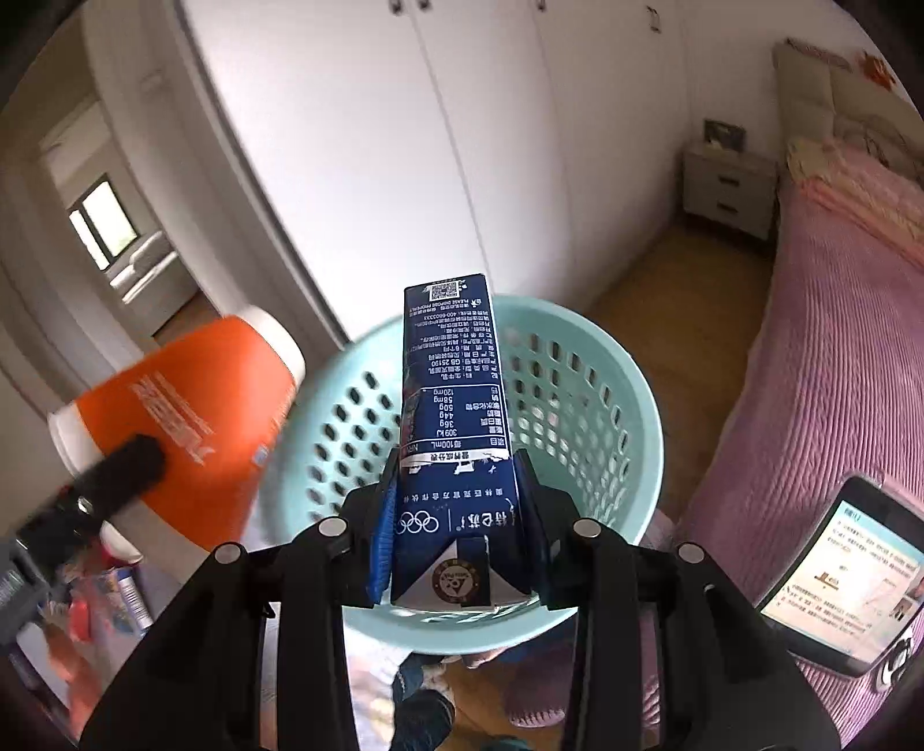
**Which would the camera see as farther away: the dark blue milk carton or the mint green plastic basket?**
the mint green plastic basket

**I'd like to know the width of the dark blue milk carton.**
0.035 m

